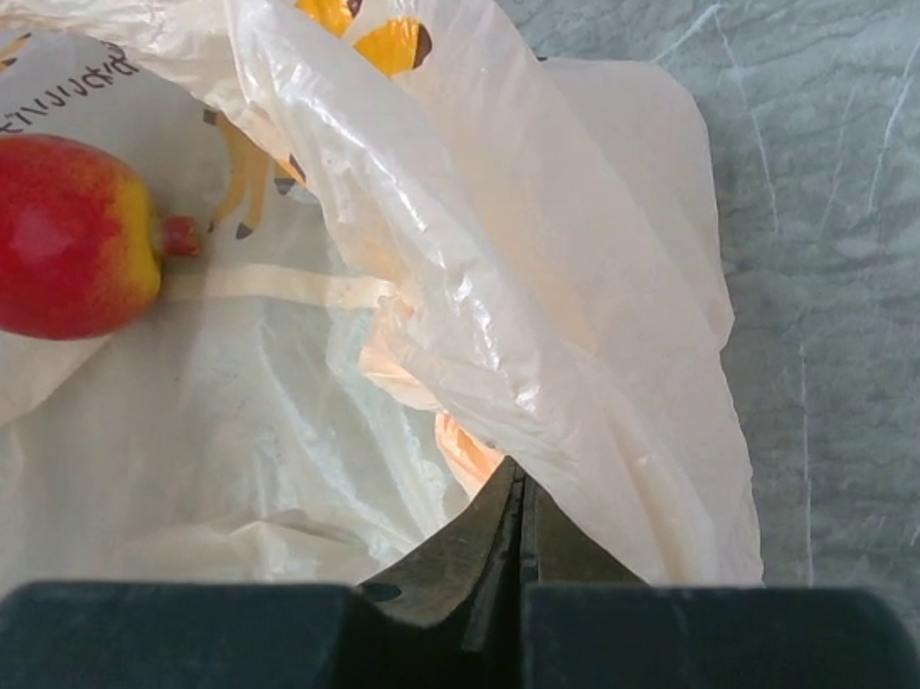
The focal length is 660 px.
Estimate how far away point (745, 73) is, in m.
0.185
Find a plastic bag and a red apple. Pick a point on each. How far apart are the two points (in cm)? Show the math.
Plastic bag: at (547, 353), depth ≈ 10.6 cm
Red apple: at (84, 242), depth ≈ 23.5 cm
Offset in the image plane ≈ 17.3 cm
Depth offset = 23.5 - 10.6 = 12.9 cm
Distance = sqrt(offset in the image plane^2 + depth offset^2) = sqrt(17.3^2 + 12.9^2) = 21.6 cm
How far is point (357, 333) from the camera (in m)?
0.234
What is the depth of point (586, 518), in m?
0.105
